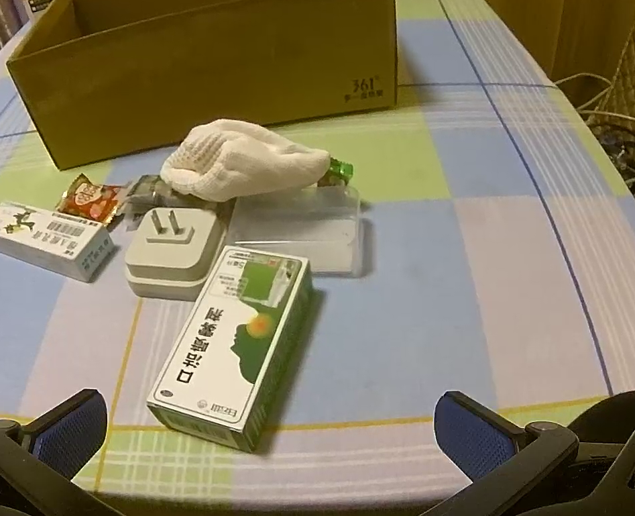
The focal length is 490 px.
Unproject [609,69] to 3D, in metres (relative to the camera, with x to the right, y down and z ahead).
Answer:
(0.680, -0.432, 0.954)

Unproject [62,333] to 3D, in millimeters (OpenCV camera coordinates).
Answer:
(-179, 53, 319)

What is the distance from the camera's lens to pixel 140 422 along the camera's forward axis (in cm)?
27.3

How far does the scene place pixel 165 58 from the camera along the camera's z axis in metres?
0.381

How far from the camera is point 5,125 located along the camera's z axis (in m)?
0.530

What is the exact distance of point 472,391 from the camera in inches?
10.77

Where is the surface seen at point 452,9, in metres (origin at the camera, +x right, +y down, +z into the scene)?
(0.193, -0.343, 0.619)

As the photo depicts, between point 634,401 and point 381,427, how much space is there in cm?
14.0

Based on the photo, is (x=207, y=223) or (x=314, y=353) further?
(x=207, y=223)

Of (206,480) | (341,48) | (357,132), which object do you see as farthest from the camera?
(357,132)

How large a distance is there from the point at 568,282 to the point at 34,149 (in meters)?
0.528

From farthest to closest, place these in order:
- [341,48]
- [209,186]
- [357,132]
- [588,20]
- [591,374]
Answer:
1. [588,20]
2. [357,132]
3. [341,48]
4. [209,186]
5. [591,374]

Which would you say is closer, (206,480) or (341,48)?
(206,480)

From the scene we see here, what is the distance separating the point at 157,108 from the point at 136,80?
0.111 feet

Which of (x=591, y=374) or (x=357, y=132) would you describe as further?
(x=357, y=132)

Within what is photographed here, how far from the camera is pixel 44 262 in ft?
1.152

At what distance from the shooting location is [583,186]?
377mm

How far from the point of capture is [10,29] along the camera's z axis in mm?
1456

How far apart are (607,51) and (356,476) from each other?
3.591 ft

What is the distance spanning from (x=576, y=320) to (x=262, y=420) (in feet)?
0.686

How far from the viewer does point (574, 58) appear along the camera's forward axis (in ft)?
3.079

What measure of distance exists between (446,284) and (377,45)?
0.222 metres

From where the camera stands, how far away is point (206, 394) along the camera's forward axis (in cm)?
25.4
